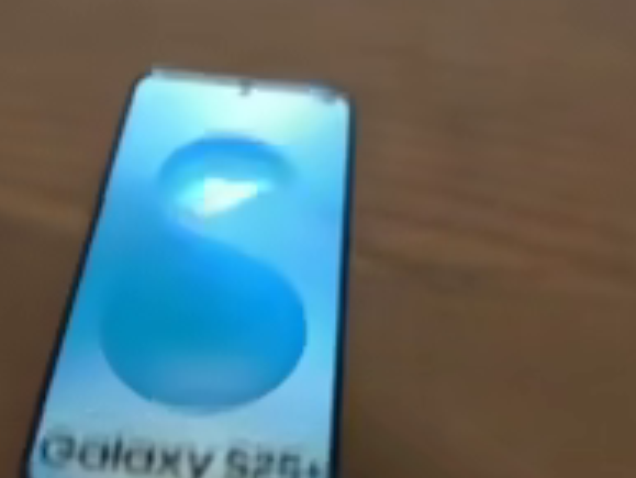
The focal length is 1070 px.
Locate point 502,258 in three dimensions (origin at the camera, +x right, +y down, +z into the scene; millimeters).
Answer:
(58, 6, 334)

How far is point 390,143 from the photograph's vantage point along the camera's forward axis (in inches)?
14.37

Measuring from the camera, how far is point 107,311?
0.295 m

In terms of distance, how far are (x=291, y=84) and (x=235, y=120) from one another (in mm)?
38

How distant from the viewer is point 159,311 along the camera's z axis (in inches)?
11.66

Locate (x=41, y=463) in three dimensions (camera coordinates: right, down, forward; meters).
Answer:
(-0.066, 0.053, 0.263)

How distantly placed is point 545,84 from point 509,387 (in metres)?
0.140

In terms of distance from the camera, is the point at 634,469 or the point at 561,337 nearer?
the point at 634,469

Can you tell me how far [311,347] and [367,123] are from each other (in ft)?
0.346

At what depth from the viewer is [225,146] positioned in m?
0.341

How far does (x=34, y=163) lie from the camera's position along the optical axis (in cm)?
34.1

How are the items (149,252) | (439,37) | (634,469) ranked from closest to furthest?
(634,469) < (149,252) < (439,37)

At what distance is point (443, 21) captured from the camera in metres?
0.416

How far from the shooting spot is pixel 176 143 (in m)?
0.341

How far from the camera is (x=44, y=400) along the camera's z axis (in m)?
0.276

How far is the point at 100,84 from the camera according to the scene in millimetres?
369

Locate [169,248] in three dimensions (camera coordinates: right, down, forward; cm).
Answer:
(-4.2, 0.2, 31.1)

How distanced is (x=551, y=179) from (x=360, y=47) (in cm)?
9.0

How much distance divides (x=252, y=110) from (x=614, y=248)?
0.413 ft

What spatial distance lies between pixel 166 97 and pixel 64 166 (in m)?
0.041

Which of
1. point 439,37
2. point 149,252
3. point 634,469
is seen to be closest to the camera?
point 634,469
